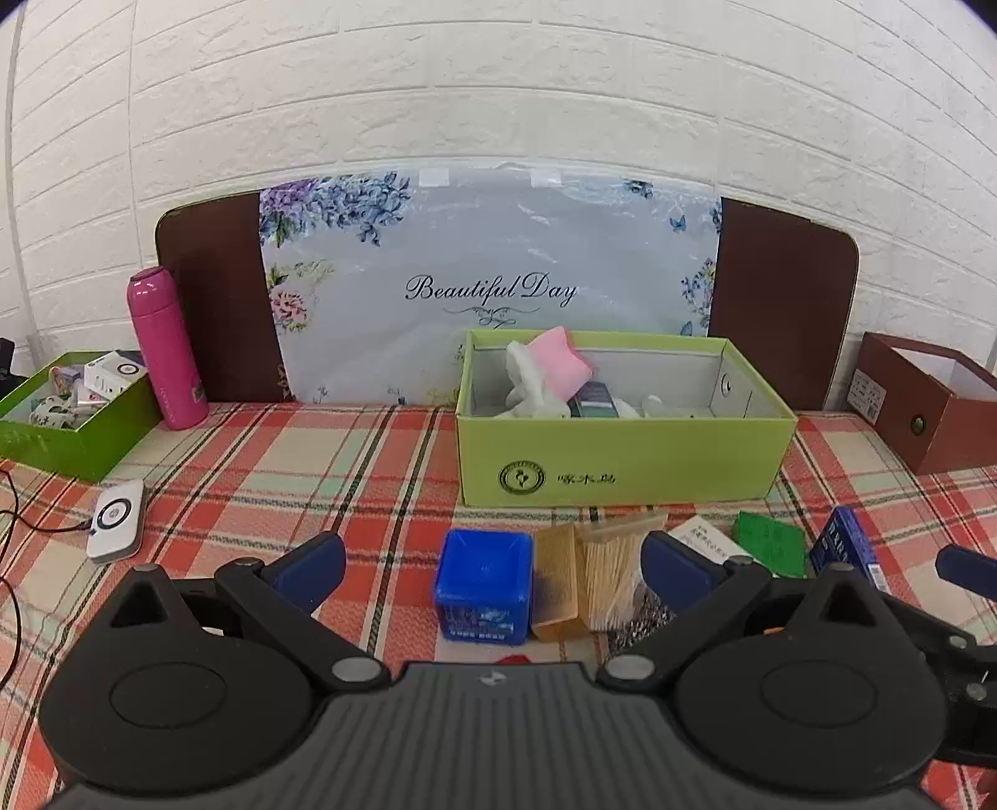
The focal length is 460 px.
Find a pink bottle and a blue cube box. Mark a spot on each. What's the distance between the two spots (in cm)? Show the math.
Pink bottle: at (166, 349), depth ≈ 43.3 cm
Blue cube box: at (485, 583), depth ≈ 25.0 cm
Difference in the image plane ≈ 41.0 cm
Depth difference = 43.3 - 25.0 = 18.3 cm
Total distance = sqrt(difference in the image plane^2 + depth difference^2) = sqrt(41.0^2 + 18.3^2) = 44.9 cm
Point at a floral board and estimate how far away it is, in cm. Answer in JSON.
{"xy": [493, 281], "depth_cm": 45.3}
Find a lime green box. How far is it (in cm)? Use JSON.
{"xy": [624, 462], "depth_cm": 34.6}
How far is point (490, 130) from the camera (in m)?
0.40
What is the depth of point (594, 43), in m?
0.34
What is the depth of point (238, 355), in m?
0.50
